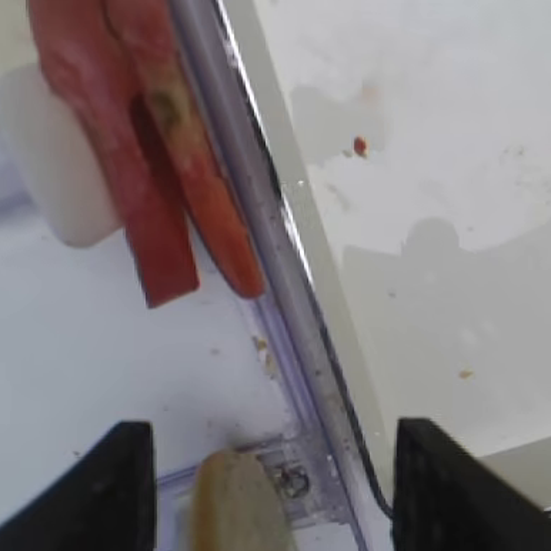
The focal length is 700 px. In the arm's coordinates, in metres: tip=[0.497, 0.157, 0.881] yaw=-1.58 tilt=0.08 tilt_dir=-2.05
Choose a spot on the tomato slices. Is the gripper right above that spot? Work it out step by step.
Tomato slices: pixel (149, 157)
Going straight down, the gripper lands at: (247, 263)
Gap right in the image: about -0.022 m
Gap up in the image: about 0.045 m
Image right, in the arm's axes = (cos(yaw), sin(yaw)) = (cos(-1.58), sin(-1.58)) = (-0.009, -1.000)
Image up, in the arm's axes = (-sin(yaw), cos(yaw)) = (1.000, -0.009)
Move = gap right * image right + gap up * image up = -0.022 * (-0.009, -1.000) + 0.045 * (1.000, -0.009) = (0.045, 0.022) m
Goal = tip + move = (0.497, 0.157) + (0.045, 0.022) = (0.542, 0.179) m
Length of the move = sqrt(0.045^2 + 0.022^2) = 0.050 m
Lined up (within 0.02 m)? 0.050 >= 0.02, so no
